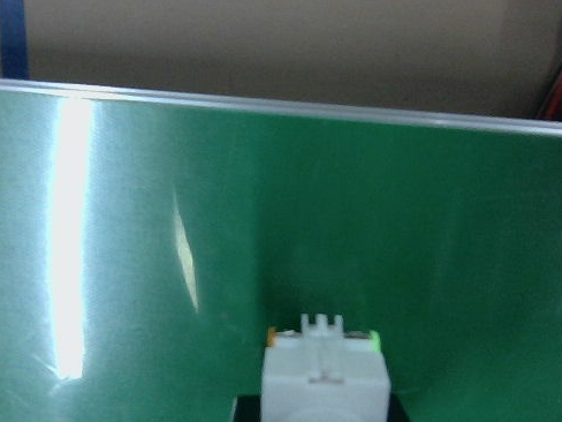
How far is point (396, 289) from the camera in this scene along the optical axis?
156mm

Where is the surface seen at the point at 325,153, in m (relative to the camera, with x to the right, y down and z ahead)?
(0.012, -0.015, 0.145)

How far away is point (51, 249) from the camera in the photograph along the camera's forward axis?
15.7 centimetres

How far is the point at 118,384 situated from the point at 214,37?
0.416 ft

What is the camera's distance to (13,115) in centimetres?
14.6

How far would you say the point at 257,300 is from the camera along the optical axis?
0.521 ft

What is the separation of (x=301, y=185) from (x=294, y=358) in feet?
0.15

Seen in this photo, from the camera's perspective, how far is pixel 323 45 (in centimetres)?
20.0

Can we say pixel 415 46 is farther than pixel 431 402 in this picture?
Yes

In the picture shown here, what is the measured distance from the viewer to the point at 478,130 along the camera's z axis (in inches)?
5.60

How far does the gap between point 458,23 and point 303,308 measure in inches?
4.71

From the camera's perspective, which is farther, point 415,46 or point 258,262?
point 415,46

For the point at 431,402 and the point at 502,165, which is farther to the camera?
the point at 431,402

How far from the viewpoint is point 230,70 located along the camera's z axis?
7.97 inches

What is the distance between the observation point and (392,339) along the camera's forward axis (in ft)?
0.53

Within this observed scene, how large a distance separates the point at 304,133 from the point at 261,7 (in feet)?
0.25

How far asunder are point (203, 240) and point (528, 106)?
5.35 inches

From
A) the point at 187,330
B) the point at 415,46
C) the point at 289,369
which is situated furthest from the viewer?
the point at 415,46

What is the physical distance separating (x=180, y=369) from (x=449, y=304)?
3.37 inches

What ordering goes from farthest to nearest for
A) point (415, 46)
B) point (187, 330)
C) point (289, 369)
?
point (415, 46) > point (187, 330) > point (289, 369)

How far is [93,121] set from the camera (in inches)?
5.72

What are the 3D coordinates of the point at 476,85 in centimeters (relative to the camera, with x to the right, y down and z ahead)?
(7.4, -4.7, 20.3)

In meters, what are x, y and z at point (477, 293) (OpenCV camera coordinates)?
(0.058, 0.024, 0.157)
